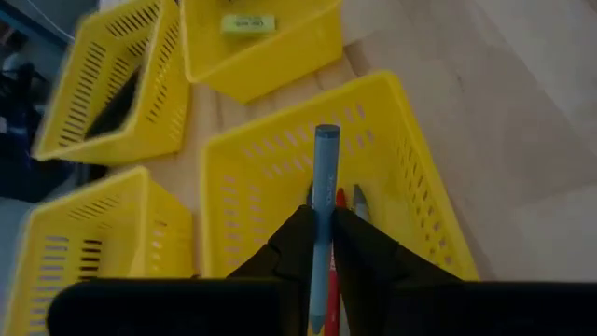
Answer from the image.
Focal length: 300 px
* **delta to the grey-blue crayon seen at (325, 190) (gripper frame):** 0.2 cm left; 1.4 cm up; 0.3 cm back
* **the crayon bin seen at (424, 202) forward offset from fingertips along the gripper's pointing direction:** 2.8 cm
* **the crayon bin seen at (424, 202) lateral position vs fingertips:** 4.6 cm right
